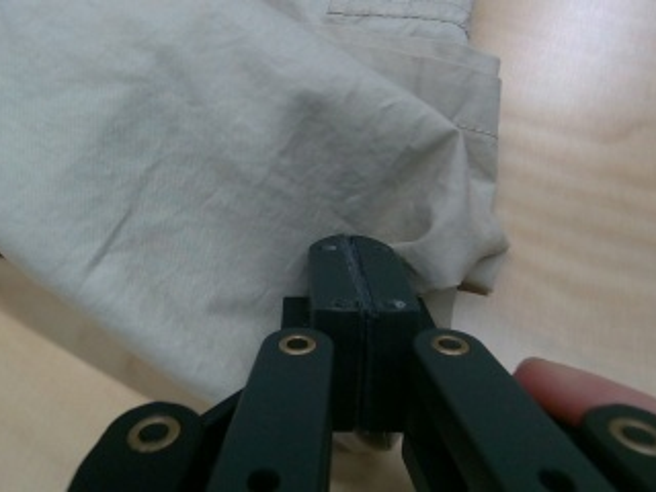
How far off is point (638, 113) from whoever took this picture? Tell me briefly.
Looking through the camera, point (638, 113) is about 14.4 cm away.
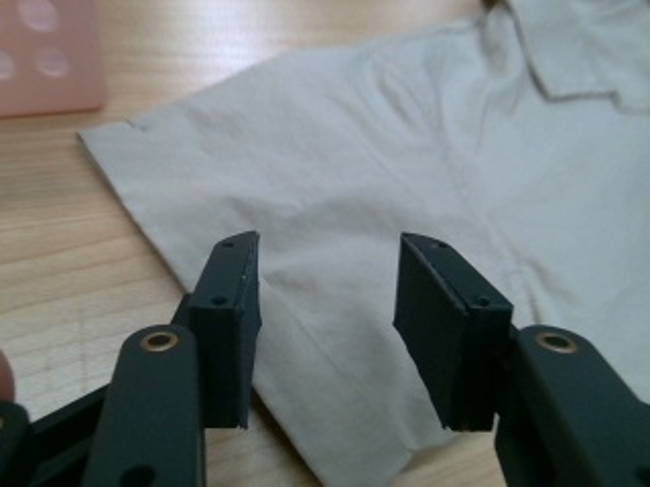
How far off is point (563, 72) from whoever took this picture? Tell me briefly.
Looking through the camera, point (563, 72) is about 23.5 cm away.
